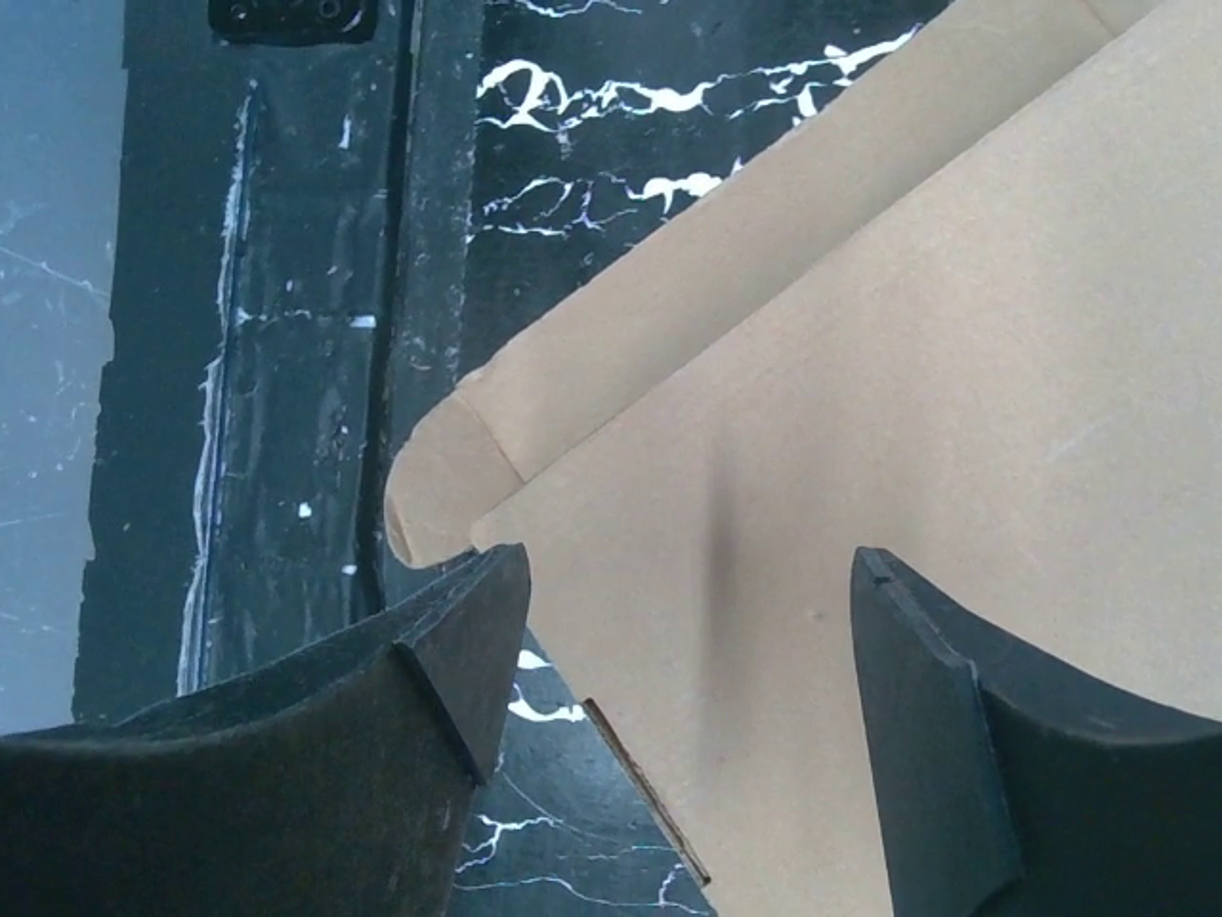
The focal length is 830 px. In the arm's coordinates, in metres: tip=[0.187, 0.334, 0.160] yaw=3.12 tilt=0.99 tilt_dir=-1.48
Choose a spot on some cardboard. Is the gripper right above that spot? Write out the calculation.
Cardboard: pixel (1138, 383)
Spot straight below the gripper: (740, 561)
Gap right in the picture: about 0.104 m
Gap up in the picture: about 0.045 m
Picture right, in the arm's axes = (cos(yaw), sin(yaw)) = (cos(3.12), sin(3.12)) = (-1.000, 0.022)
Picture up, in the arm's axes = (-sin(yaw), cos(yaw)) = (-0.022, -1.000)
Move = gap right * picture right + gap up * picture up = 0.104 * (-1.000, 0.022) + 0.045 * (-0.022, -1.000) = (-0.105, -0.043) m
New position = tip + move = (0.187, 0.334) + (-0.105, -0.043) = (0.082, 0.291) m
Distance to move = sqrt((-0.105)^2 + (-0.043)^2) = 0.113 m
Lined up (within 0.02 m)? 0.113 >= 0.02, so no
